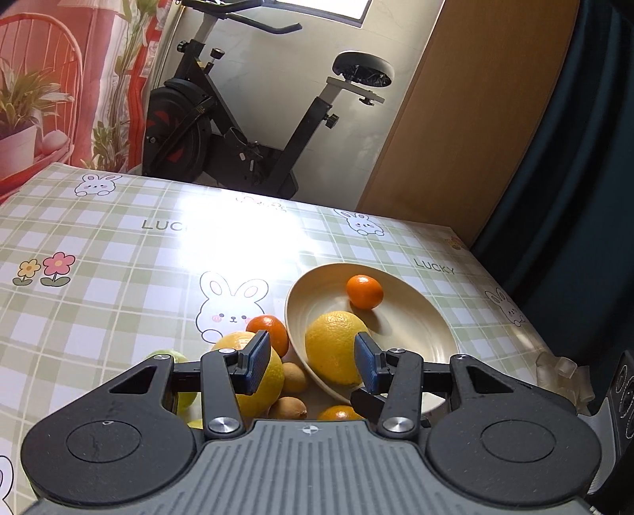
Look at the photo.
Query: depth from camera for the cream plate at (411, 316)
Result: 33 cm
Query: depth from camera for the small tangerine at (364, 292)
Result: 31 cm
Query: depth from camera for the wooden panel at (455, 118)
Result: 52 cm
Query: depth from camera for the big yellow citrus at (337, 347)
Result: 22 cm
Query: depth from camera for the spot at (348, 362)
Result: 21 cm
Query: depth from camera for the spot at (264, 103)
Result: 117 cm
